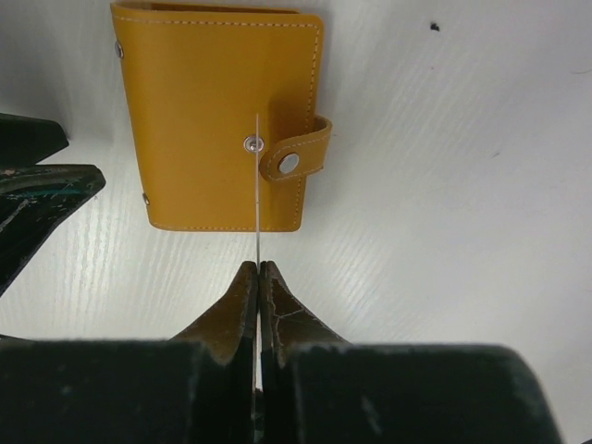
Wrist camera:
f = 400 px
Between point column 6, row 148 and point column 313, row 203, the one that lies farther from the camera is point column 313, row 203.
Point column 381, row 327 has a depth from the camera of 282 mm.
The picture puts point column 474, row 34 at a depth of 161 mm.
